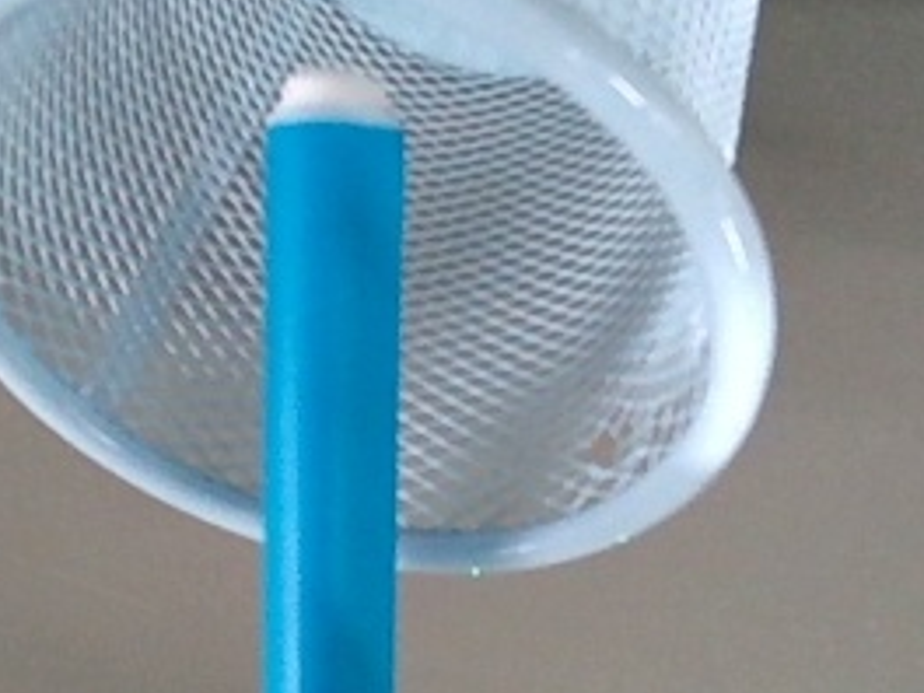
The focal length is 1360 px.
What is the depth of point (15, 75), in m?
0.140
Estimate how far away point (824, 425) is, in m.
0.269
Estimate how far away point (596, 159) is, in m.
0.183
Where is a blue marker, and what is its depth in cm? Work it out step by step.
Location: (334, 141)
Endpoints: (269, 661), (395, 662)
Apparent size = sqrt((395 - 269)^2 + (662 - 661)^2) = 126 px
Physical size: about 1.3 cm
Distance from the camera = focal length * physical size / apparent size = 1360 * 1.3 / 126 = 14.0 cm
